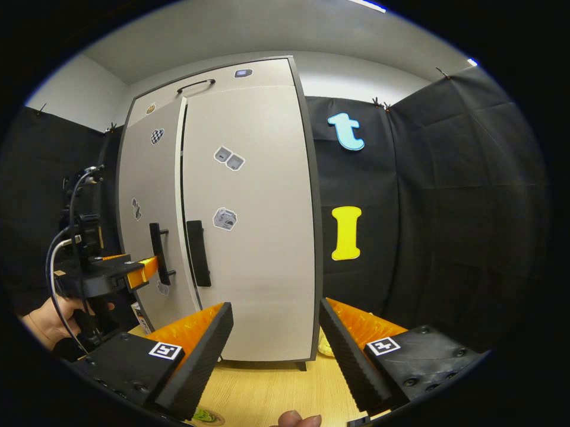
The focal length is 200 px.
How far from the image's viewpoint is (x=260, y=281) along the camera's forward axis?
361mm

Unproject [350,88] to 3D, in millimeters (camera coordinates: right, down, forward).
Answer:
(522, -1075, 1091)

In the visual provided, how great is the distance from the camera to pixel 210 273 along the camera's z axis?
352mm

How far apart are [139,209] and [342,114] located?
3.964 ft

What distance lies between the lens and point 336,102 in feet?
3.439

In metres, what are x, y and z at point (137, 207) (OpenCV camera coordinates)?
(-0.345, -0.019, 0.350)

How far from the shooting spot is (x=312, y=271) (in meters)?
0.365

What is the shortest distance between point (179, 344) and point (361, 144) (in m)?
1.234

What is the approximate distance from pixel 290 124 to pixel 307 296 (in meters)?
0.414

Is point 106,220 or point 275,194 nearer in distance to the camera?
point 275,194

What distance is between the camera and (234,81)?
14.75 inches

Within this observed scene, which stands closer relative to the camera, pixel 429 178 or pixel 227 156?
pixel 227 156

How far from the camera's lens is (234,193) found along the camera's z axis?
0.354 metres

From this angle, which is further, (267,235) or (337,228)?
(337,228)

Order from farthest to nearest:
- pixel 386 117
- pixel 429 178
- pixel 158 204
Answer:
pixel 386 117 → pixel 429 178 → pixel 158 204

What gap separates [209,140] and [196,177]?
0.097 m

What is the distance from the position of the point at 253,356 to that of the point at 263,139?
61.9 centimetres

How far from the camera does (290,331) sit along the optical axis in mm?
371

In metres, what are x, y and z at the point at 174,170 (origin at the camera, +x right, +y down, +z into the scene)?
(-0.215, -0.098, 0.319)

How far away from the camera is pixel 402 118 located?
0.917m

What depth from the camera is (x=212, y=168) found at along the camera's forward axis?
1.156ft

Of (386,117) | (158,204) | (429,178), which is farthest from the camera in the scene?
(386,117)

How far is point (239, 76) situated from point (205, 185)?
1.177ft
